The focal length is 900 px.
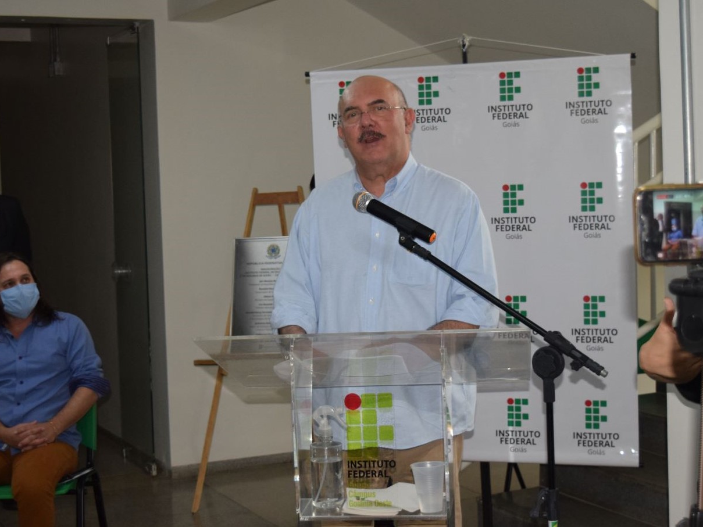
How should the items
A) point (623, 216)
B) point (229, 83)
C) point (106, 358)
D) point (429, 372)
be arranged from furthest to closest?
point (106, 358)
point (229, 83)
point (623, 216)
point (429, 372)

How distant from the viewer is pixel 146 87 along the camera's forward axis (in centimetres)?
565

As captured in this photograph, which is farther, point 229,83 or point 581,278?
point 229,83

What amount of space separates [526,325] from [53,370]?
2377mm

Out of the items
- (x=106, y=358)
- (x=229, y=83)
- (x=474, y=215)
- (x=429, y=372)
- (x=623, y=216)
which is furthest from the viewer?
(x=106, y=358)

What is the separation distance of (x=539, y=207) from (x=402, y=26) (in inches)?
108

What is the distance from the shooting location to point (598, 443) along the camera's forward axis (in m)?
3.61

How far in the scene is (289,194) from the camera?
519 centimetres

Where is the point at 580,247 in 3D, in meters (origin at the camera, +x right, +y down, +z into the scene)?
(0.93, -0.06, 3.62)

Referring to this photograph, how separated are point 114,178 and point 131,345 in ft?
3.75

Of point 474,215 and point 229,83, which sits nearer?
point 474,215

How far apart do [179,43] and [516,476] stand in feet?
10.8

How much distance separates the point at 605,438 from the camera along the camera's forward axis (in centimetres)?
360

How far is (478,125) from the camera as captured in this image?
372 centimetres

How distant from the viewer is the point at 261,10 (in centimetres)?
581

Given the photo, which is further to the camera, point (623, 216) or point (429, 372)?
point (623, 216)

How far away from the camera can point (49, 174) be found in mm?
7641

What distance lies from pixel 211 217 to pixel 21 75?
11.0ft

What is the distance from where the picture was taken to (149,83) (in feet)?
18.4

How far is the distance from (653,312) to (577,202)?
1445 millimetres

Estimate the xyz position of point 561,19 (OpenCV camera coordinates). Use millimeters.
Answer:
(1128, -1314, 4795)

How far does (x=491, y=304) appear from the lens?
263cm

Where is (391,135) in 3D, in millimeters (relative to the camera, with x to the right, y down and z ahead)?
(131, -419, 2933)
